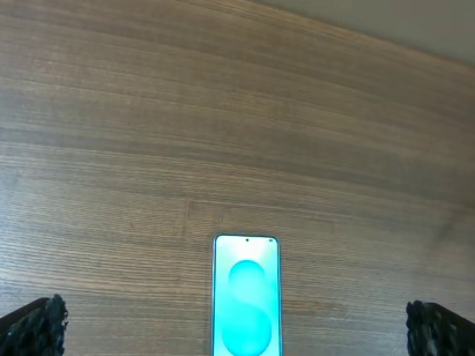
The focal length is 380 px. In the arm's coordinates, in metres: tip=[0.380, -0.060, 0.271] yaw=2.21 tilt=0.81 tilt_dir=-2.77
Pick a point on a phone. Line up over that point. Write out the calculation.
Phone: at (245, 294)
Where the gripper would land: (158, 311)
Offset right in the picture ≈ 0.084 m
Offset up in the picture ≈ 0.017 m
Picture right, in the arm's axes = (cos(yaw), sin(yaw)) = (cos(2.21), sin(2.21)) = (-0.597, 0.803)
Picture up, in the arm's axes = (-sin(yaw), cos(yaw)) = (-0.803, -0.597)
Move = offset right · picture right + offset up · picture up = 0.084 · (-0.597, 0.803) + 0.017 · (-0.803, -0.597) = (-0.064, 0.057) m
Goal = tip + move = (0.380, -0.060) + (-0.064, 0.057) = (0.316, -0.003) m
Length of the move = √((-0.064)² + 0.057²) = 0.086 m
Lined up before moving (within 0.02 m)? 0.086 ≥ 0.02, so no
